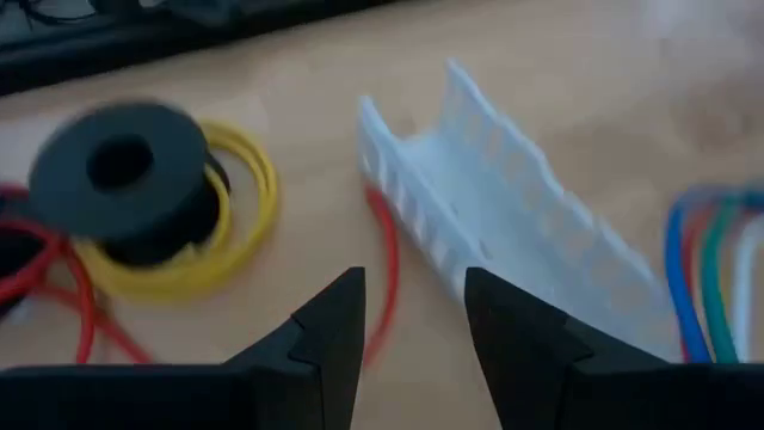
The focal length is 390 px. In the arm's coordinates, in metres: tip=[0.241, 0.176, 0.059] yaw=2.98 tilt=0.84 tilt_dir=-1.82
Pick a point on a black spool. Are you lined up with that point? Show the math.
Black spool: at (119, 167)
Where the gripper would land, going straight down: (393, 333)
Offset right in the image ≈ -0.122 m
Offset up in the image ≈ 0.063 m
Image right, in the arm's axes = (cos(yaw), sin(yaw)) = (cos(2.98), sin(2.98)) = (-0.987, 0.161)
Image up, in the arm's axes = (-sin(yaw), cos(yaw)) = (-0.161, -0.987)
Move = offset right · image right + offset up · image up = -0.122 · (-0.987, 0.161) + 0.063 · (-0.161, -0.987) = (0.110, -0.082) m
New position = tip + move = (0.241, 0.176) + (0.110, -0.082) = (0.351, 0.094) m
Distance to move = √(0.110² + (-0.082)²) = 0.137 m
Lined up (within 0.02 m)? 0.137 ≥ 0.02, so no
